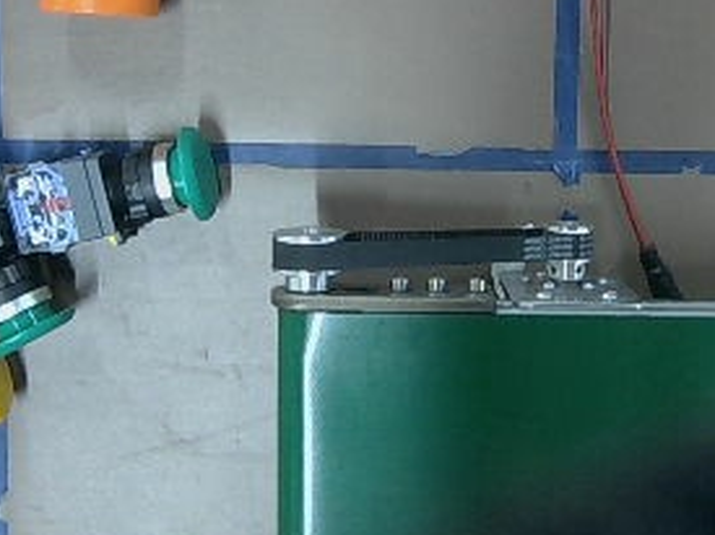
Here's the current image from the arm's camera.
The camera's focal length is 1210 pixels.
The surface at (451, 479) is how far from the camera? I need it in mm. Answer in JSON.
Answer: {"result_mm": 450}
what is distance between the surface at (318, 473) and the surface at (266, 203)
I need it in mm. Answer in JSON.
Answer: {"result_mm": 120}
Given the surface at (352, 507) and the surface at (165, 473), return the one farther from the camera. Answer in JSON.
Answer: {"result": "surface at (165, 473)"}
